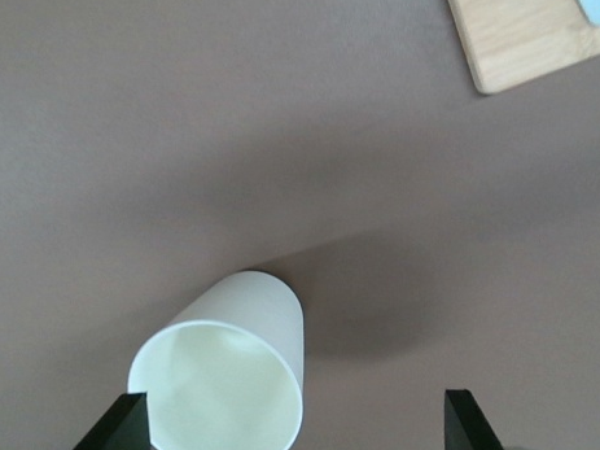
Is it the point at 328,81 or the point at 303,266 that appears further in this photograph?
the point at 303,266

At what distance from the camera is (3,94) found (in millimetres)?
272

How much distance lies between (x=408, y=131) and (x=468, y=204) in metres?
0.049

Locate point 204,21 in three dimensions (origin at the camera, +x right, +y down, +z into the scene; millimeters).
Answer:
(-47, -101, 248)

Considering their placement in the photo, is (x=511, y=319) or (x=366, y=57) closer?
(x=366, y=57)

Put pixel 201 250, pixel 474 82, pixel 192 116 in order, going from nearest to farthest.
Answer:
pixel 474 82
pixel 192 116
pixel 201 250

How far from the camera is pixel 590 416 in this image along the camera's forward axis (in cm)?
28.3

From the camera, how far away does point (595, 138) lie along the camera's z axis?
239mm

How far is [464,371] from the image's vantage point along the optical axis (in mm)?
285

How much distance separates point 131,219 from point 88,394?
12.2 centimetres

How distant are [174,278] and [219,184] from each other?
62 mm

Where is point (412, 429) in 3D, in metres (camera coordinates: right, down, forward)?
(0.068, 0.124, 0.300)

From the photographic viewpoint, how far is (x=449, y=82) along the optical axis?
241mm

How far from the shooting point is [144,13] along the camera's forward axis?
0.251 m

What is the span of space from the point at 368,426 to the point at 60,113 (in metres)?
0.249

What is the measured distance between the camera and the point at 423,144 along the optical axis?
25.1cm

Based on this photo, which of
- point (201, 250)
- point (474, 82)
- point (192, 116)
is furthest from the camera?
point (201, 250)

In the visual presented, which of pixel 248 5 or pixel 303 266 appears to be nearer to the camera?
pixel 248 5

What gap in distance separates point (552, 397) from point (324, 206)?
0.568ft

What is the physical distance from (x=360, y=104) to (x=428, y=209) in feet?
0.213

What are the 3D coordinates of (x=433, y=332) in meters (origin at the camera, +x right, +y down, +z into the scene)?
(0.076, 0.061, 0.280)

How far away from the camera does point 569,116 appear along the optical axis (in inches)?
9.37

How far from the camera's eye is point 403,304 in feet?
0.911
